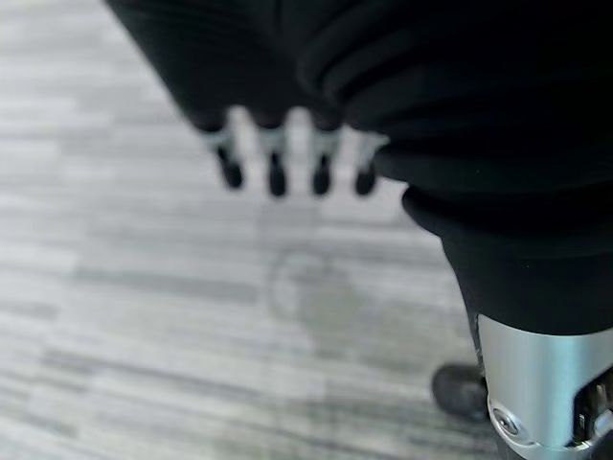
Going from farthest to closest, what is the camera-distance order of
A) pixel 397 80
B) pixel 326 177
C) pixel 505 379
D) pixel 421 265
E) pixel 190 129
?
pixel 190 129
pixel 421 265
pixel 326 177
pixel 505 379
pixel 397 80

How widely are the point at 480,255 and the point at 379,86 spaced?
5.4 centimetres

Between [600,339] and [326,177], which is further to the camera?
[326,177]

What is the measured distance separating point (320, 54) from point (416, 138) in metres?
0.031

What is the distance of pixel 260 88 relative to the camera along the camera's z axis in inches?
4.10

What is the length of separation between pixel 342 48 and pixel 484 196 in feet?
0.169

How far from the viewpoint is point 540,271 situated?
0.084 m

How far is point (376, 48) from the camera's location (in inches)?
2.59

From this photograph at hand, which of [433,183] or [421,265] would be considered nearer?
[433,183]

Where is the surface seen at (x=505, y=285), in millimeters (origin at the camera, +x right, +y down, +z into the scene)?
(57, 11, 90)

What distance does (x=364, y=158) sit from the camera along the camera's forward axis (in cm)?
16.5

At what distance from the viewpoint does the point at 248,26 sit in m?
0.080

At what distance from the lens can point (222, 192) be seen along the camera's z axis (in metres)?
0.467

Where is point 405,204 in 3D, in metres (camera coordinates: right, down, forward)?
(0.031, -0.014, 0.100)

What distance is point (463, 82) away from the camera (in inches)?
2.44

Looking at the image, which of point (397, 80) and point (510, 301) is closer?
point (397, 80)

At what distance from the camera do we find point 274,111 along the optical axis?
0.116 metres

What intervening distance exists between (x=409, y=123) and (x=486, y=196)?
0.094 ft

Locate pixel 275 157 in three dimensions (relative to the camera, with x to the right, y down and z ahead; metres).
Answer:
(-0.020, -0.048, 0.162)

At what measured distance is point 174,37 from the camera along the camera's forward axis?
0.083 m

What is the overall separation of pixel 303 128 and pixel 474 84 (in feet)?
1.433

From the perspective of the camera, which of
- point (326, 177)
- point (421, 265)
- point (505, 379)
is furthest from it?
point (421, 265)

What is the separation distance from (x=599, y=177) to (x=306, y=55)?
0.233ft
